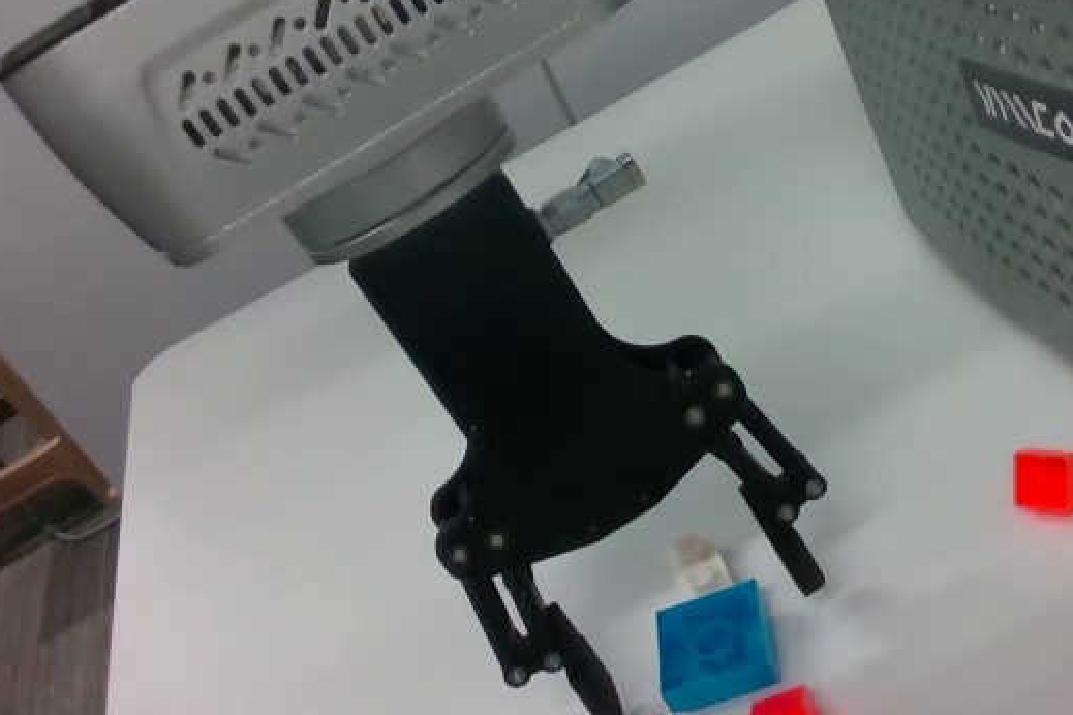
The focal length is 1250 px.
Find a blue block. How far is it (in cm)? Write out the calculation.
Position in the image: (716, 639)
Edge pixels: (659, 667), (769, 630)
Size in the image = √((769 − 659)² + (667 − 630)²) = 116 px
Actual size ≈ 3.3 cm
Distance from the camera = focal length × actual size ÷ size in the image = 1250 × 3.3 ÷ 116 = 35.6 cm
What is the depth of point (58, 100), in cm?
22.4
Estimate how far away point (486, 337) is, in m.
0.29
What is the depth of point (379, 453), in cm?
53.0
